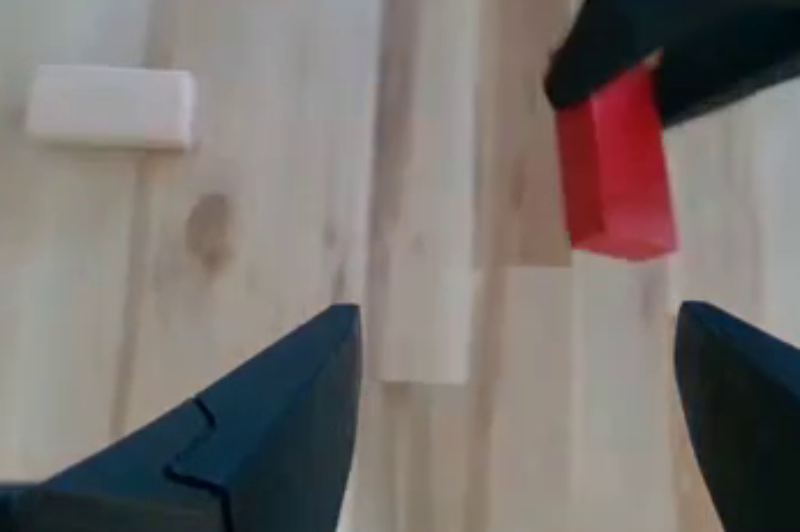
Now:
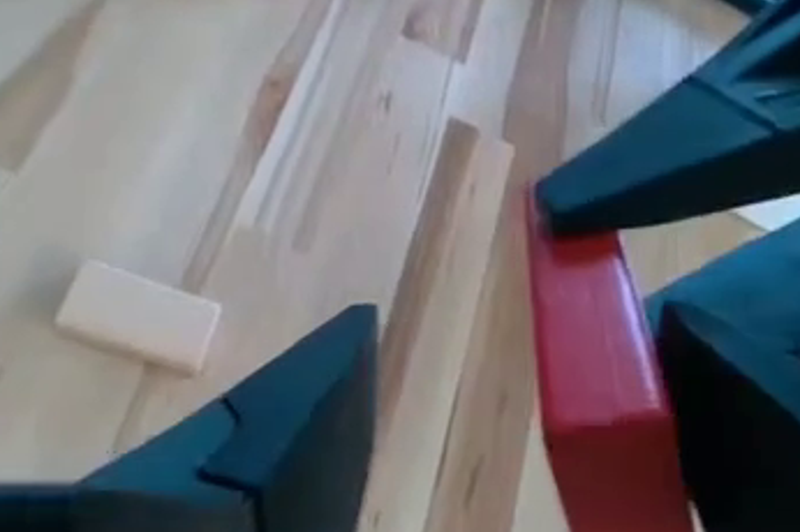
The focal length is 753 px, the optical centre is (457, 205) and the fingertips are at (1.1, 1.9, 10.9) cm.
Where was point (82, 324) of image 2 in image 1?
[58, 135]
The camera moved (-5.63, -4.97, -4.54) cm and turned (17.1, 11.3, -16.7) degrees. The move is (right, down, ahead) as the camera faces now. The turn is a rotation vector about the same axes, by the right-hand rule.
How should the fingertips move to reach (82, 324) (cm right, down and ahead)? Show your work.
In image 1: (58, 135)
Lens distortion: small
With the camera's turn undone = (58, 135) rotated by (-17.1, -11.3, 16.7) degrees = (-142, 214)
Shift in x = -142 - 82 = -224 px
Pixels from centre = -142 - 457 = -599 px
Depth = (focal length * move right - pixels from centre * move ahead) / shift = (753 * (-5.63) - (-599) * (-4.54)) / (-224) = (-4239.39 - 2719.46) / (-224) = -6958.85 / (-224) = 31.1 cm
Right of the camera ≈ -15.7 cm
Down from the camera ≈ 5.0 cm
From the fingertips = (right, down, depth) - fingertips = (-15.7, 5.0, 31.1) - (1.1, 1.9, 10.9) = (-16.8, 3.1, 20.2) cm
Between the fingers? no
